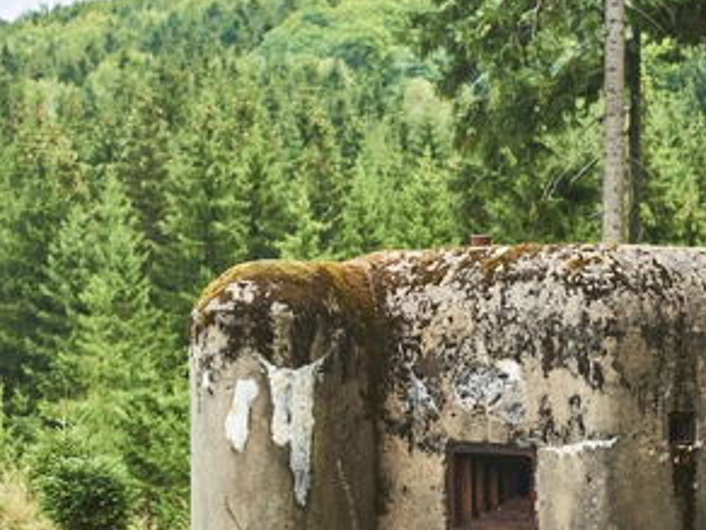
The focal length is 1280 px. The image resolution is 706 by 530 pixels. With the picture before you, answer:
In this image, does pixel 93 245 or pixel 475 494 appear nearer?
pixel 475 494

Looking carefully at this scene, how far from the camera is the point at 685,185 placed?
53570 millimetres

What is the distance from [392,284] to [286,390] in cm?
132

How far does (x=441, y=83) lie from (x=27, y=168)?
145 feet

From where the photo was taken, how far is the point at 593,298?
9007mm

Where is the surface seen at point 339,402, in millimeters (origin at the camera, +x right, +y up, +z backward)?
(-98, -995, -9174)

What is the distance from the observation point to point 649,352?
9.07 meters

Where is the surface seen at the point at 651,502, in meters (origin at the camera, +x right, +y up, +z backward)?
(2.08, -1.66, -8.99)

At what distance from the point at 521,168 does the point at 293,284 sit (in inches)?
429

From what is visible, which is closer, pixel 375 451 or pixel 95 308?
pixel 375 451

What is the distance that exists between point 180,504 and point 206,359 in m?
18.1

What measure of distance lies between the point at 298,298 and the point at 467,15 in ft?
38.6

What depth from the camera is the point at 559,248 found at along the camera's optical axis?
31.0ft

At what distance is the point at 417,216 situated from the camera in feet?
130

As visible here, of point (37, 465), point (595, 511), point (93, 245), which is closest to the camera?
point (595, 511)

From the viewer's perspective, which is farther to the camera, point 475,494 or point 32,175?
point 32,175

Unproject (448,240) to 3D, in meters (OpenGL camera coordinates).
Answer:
(2.86, 0.71, -38.97)

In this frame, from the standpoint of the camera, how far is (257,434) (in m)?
8.89

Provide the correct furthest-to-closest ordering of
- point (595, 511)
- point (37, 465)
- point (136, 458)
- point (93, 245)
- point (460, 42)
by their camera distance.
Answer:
point (93, 245), point (136, 458), point (460, 42), point (37, 465), point (595, 511)

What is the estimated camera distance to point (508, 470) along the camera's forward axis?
9.90 meters

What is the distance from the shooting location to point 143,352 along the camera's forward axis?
35.6 meters

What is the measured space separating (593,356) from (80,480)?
22.4 feet

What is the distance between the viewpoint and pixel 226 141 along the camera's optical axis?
2169 inches
